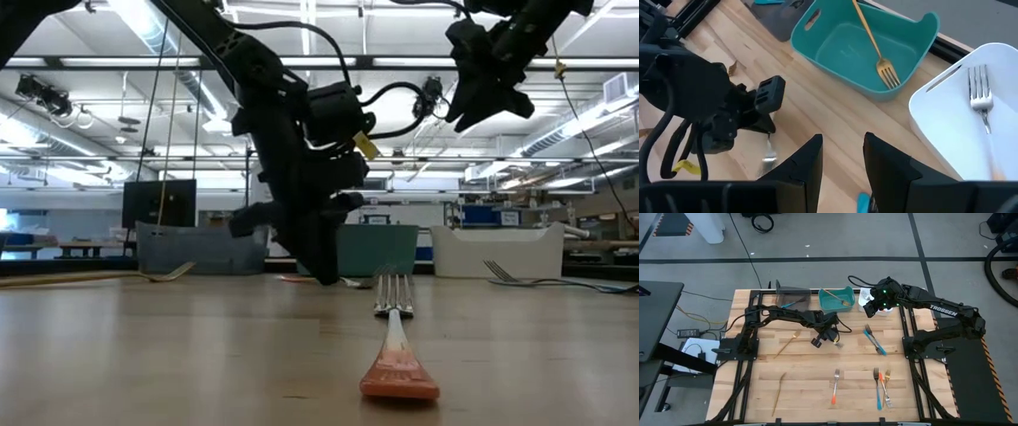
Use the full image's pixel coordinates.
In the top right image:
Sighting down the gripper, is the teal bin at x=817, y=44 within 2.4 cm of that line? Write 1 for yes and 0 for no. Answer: 0
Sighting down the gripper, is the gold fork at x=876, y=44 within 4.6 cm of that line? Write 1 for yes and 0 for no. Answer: 0
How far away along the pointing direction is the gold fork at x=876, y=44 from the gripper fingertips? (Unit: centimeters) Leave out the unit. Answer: 25.3
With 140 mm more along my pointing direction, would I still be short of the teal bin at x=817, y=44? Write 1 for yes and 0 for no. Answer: 1
